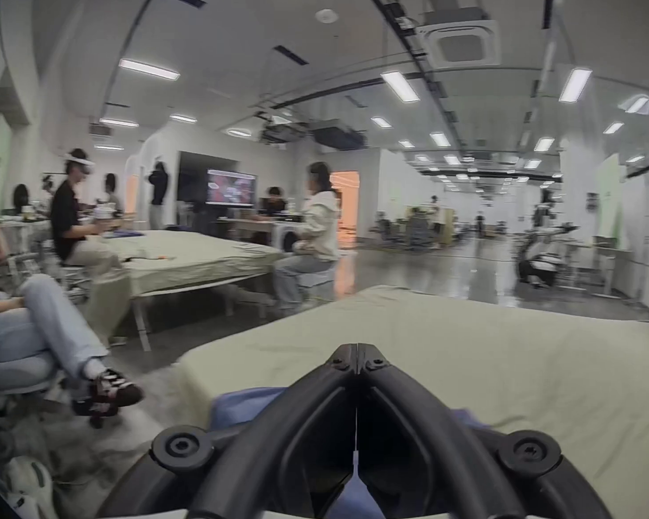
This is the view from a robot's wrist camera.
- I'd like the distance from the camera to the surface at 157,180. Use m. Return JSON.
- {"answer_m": 3.59}
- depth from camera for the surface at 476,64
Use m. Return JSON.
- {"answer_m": 2.41}
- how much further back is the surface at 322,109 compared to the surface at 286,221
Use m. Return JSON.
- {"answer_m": 4.55}
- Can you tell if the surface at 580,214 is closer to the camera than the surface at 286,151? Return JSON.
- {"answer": true}
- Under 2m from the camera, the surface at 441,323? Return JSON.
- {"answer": true}
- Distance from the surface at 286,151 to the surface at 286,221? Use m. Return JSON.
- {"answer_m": 5.92}
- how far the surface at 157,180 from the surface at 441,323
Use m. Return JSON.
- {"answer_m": 4.54}
